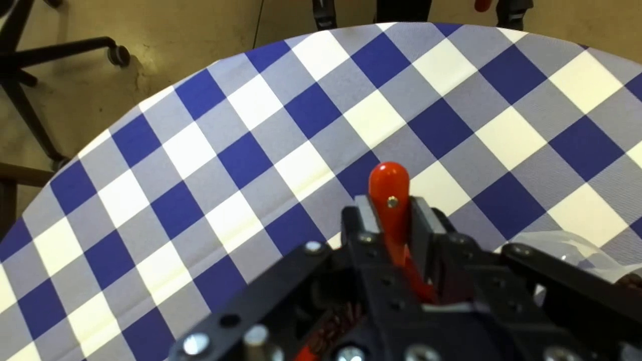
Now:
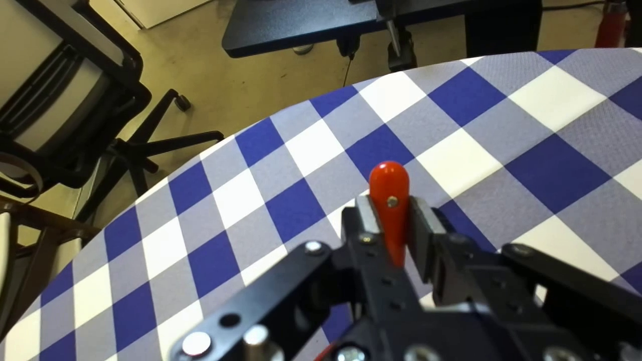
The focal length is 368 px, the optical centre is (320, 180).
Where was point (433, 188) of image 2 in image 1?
[356, 141]
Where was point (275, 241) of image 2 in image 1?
[232, 188]
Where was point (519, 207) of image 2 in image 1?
[416, 155]
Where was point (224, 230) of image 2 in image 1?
[182, 180]
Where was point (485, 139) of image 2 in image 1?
[394, 100]
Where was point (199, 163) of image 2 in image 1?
[141, 116]
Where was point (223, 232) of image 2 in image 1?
[182, 182]
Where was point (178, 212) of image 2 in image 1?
[130, 165]
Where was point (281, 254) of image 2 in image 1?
[238, 198]
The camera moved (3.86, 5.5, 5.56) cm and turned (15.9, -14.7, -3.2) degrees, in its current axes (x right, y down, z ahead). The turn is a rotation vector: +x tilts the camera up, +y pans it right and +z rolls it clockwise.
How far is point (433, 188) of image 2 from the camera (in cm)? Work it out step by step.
Same point in image 1: (356, 141)
Lens distortion: small
With the camera's turn undone = (356, 141) rotated by (-15.9, 14.7, 3.2) degrees = (457, 250)
Shift in y = 250 - 188 = 62 px
Pixels from centre = 250 - 180 = 70 px
Depth = (focal length * move down - pixels from centre * move ahead) / shift = (368 * 5.5 - 70 * 5.56) / 62 = (2024 - 389.2) / 62 = 1634.8 / 62 = 26.4 cm
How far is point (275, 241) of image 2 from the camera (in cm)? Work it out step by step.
Same point in image 1: (232, 188)
Lens distortion: small
With the camera's turn undone = (232, 188) rotated by (-15.9, 14.7, 3.2) degrees = (324, 290)
Shift in x = 324 - 275 = 49 px
Pixels from centre = 324 - 320 = 4 px
Depth = (focal length * move right - pixels from centre * move ahead) / shift = (368 * 3.86 - 4 * 5.56) / 49 = (1420.48 - 22.24) / 49 = 1398.24 / 49 = 28.5 cm
